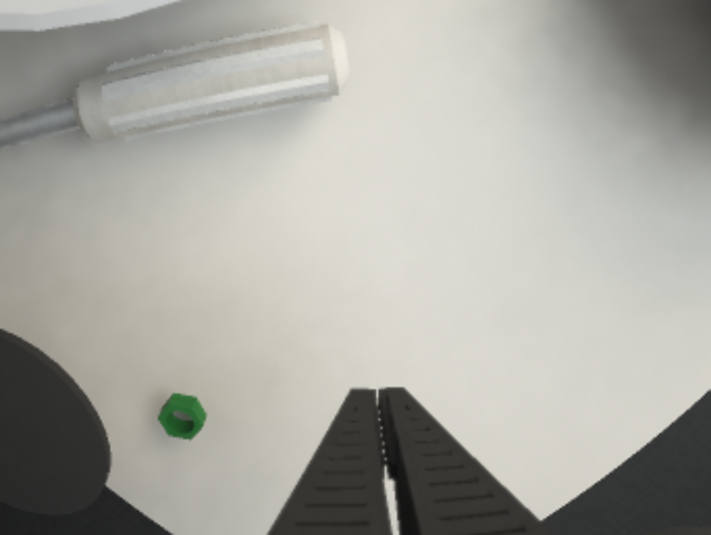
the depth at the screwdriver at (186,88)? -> 4.4 inches
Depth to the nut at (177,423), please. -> 6.4 inches
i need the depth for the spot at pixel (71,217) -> 5.4 inches
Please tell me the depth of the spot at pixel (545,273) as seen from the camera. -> 6.0 inches
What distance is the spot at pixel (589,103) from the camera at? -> 5.3 inches
